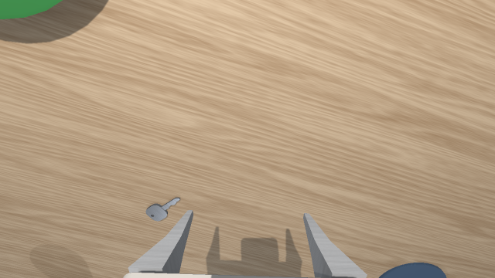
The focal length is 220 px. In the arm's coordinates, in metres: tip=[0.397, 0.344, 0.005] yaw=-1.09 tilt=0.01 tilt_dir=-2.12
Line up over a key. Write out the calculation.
Key: at (160, 210)
Where the gripper would land: (249, 146)
Error right in the image: about -0.108 m
Error up in the image: about -0.089 m
Image right, in the arm's axes = (cos(yaw), sin(yaw)) = (cos(-1.09), sin(-1.09)) = (0.462, -0.887)
Image up, in the arm's axes = (-sin(yaw), cos(yaw)) = (0.887, 0.462)
Move = error right * image right + error up * image up = -0.108 * (0.462, -0.887) + (-0.089) * (0.887, 0.462) = (-0.129, 0.055) m
Target = tip + move = (0.397, 0.344) + (-0.129, 0.055) = (0.268, 0.399) m
Length of the move = sqrt((-0.129)^2 + 0.055^2) = 0.140 m
Lined up before moving (within 0.02 m)? 0.140 >= 0.02, so no
